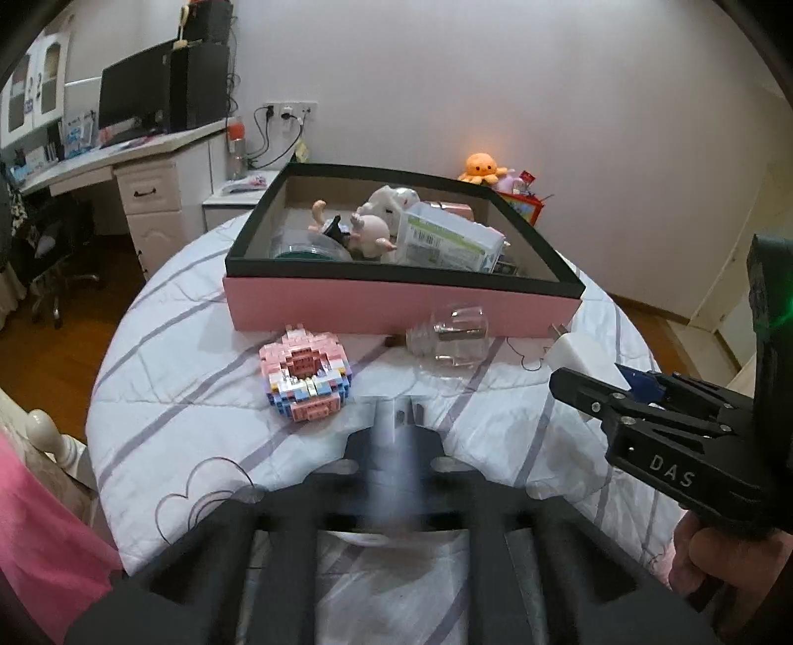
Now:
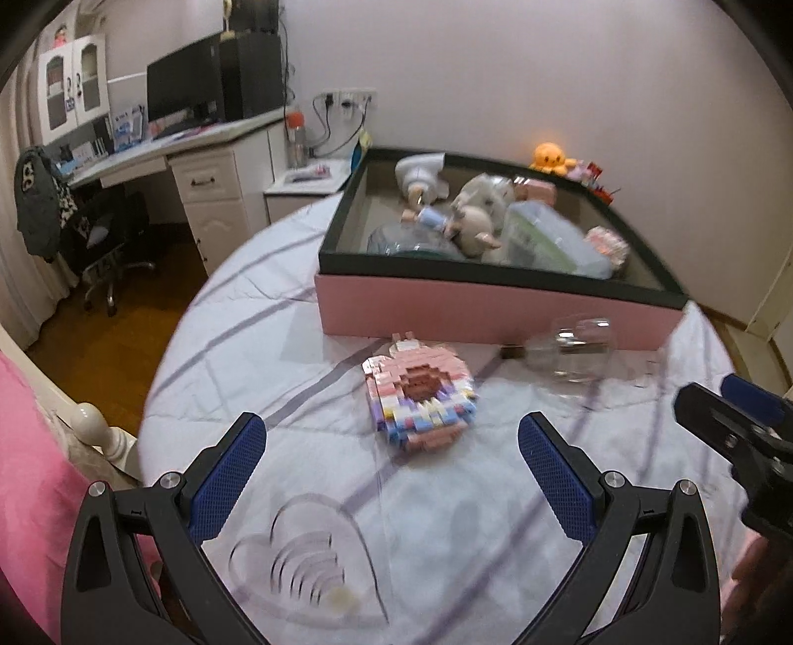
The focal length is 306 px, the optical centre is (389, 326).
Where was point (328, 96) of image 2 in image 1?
[270, 107]
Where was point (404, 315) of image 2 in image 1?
[296, 310]
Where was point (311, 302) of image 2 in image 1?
[225, 303]
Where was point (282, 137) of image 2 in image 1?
[222, 148]
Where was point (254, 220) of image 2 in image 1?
[192, 231]
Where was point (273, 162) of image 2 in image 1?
[212, 173]
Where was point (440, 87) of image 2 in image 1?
[378, 100]
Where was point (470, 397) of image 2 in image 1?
[343, 374]
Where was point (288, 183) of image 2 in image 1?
[225, 195]
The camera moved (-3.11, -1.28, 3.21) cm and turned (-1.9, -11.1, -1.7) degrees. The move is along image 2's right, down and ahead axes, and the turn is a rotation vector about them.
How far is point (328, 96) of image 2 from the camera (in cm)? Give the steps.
Same point in image 1: (270, 107)
Lens distortion: too large to triangulate
Depth ≈ 103.3 cm
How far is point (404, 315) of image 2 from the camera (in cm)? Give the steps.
Same point in image 1: (296, 310)
Lens distortion: small
Without the rotation = (296, 310) rotated by (1.9, 11.1, 1.7) degrees = (358, 299)
Shift in x = 358 - 404 = -46 px
Pixels from centre = 358 - 389 = -31 px
Depth = (focal length * move right - pixels from centre * move ahead) / shift = (306 * (-3.11) - (-31) * 3.21) / (-46) = (-951.66 - (-99.51)) / (-46) = -852.15 / (-46) = 18.5 cm
